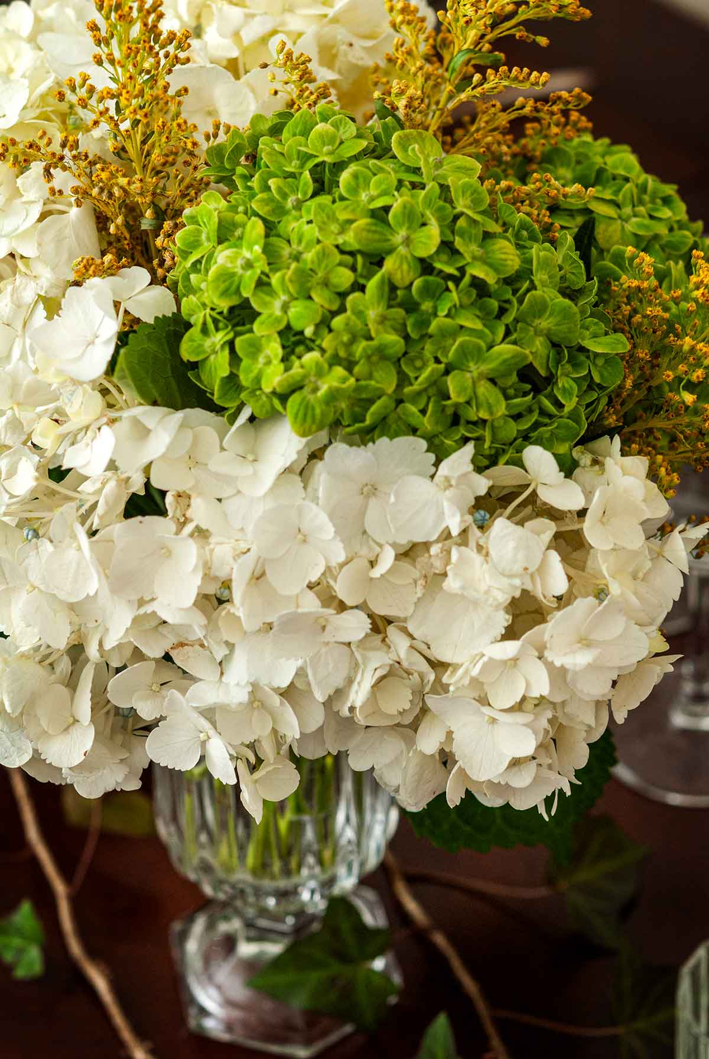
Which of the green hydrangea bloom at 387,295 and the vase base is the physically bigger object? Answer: green hydrangea bloom
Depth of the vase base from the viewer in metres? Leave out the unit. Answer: 0.729
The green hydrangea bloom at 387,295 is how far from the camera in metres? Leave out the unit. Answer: 0.492
